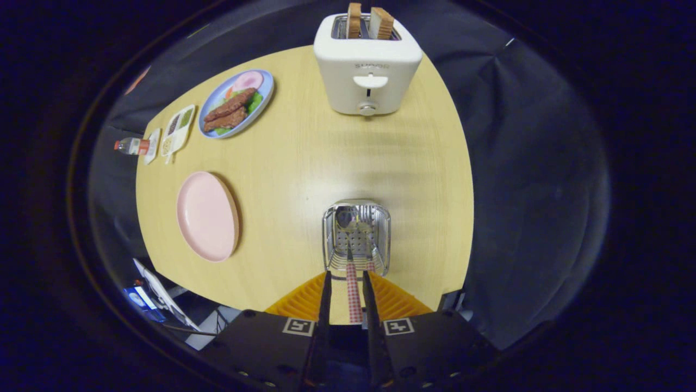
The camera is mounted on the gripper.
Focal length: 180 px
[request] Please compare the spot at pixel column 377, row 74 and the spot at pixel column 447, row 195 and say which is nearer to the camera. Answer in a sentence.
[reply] Between the spot at pixel column 377, row 74 and the spot at pixel column 447, row 195, the one closer to the camera is the spot at pixel column 377, row 74.
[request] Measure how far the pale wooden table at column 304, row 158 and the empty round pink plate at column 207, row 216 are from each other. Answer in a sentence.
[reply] The pale wooden table at column 304, row 158 and the empty round pink plate at column 207, row 216 sit about 0.27 metres from each other.
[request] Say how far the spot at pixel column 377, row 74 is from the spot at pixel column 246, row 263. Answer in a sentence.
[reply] The real-world distance between the spot at pixel column 377, row 74 and the spot at pixel column 246, row 263 is approximately 0.43 metres.
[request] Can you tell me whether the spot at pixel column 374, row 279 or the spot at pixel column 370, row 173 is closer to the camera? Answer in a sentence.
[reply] Comparing the spot at pixel column 374, row 279 with the spot at pixel column 370, row 173, the nearer to the camera is the spot at pixel column 374, row 279.
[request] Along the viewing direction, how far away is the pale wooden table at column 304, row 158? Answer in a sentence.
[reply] From the viewpoint of this photo, the pale wooden table at column 304, row 158 is 0.29 metres away.
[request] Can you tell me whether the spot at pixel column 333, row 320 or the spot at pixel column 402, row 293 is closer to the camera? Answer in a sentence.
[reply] Between the spot at pixel column 333, row 320 and the spot at pixel column 402, row 293, the one that comes first in depth is the spot at pixel column 402, row 293.
